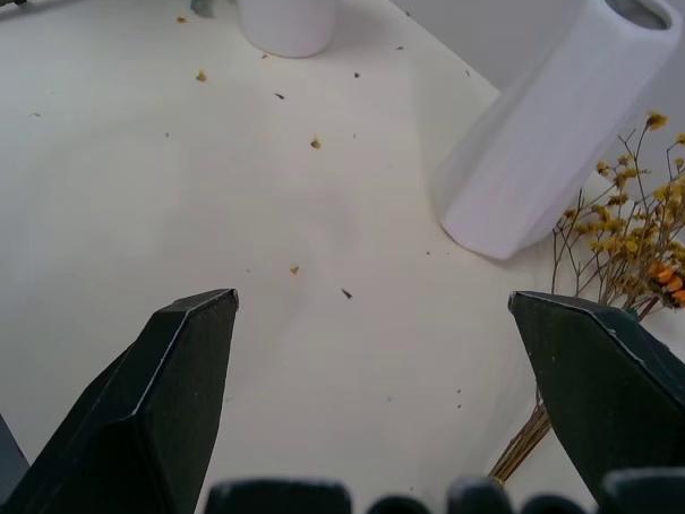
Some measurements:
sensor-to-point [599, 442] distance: 2.9 inches
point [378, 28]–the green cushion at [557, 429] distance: not in this picture
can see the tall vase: yes
